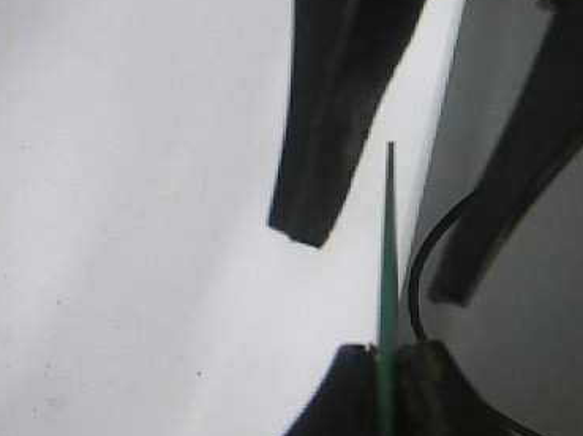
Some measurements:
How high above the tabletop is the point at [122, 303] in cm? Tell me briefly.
The point at [122, 303] is 0.0 cm above the tabletop.

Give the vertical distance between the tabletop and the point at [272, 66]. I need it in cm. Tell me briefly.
Measured up from the tabletop, the point at [272, 66] is at 0.0 cm.

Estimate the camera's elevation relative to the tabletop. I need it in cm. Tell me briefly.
The camera is 27.2 cm above the tabletop.

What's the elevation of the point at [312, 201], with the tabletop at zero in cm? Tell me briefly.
Relative to the tabletop, the height of the point at [312, 201] is 16.2 cm.

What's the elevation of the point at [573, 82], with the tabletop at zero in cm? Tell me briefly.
The point at [573, 82] is 19.9 cm above the tabletop.

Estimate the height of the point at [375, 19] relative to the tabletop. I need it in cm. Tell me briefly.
The point at [375, 19] is 18.4 cm above the tabletop.

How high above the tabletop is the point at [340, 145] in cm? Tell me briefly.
Relative to the tabletop, the height of the point at [340, 145] is 16.9 cm.

